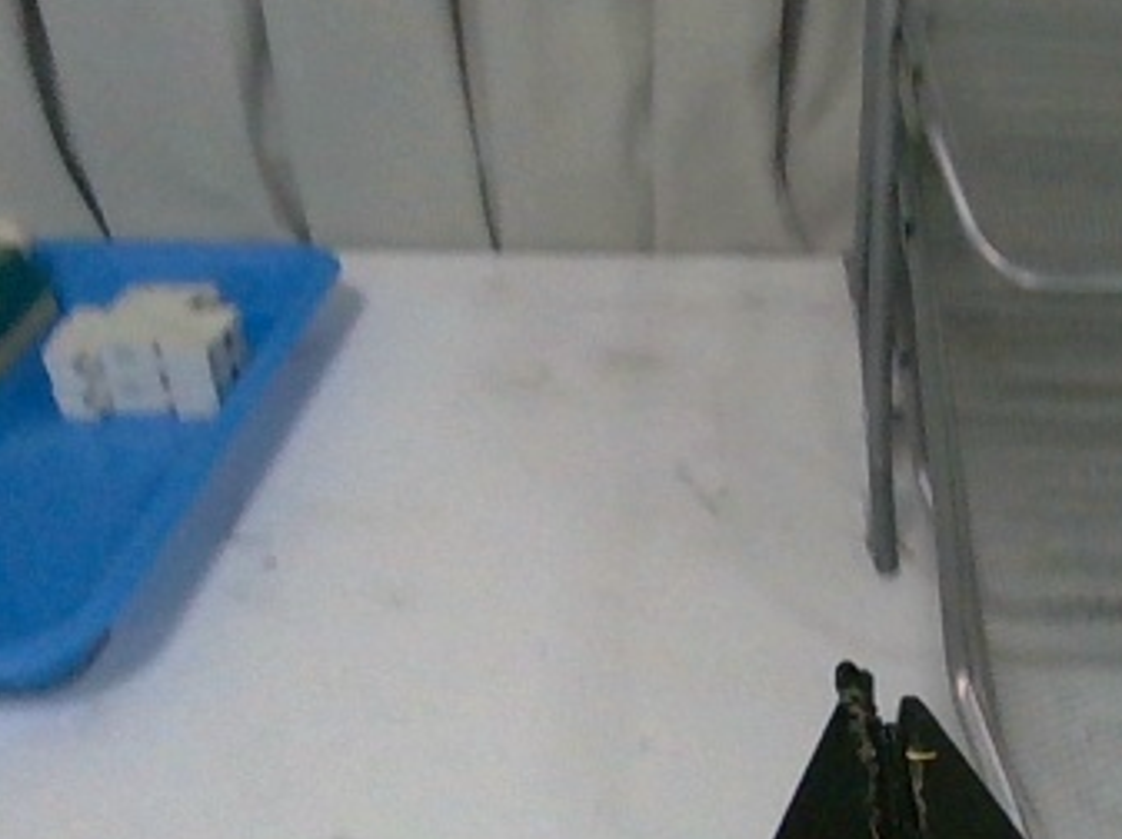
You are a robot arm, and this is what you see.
The white terminal block at <161, 347> is approximately 0.08 meters in width.
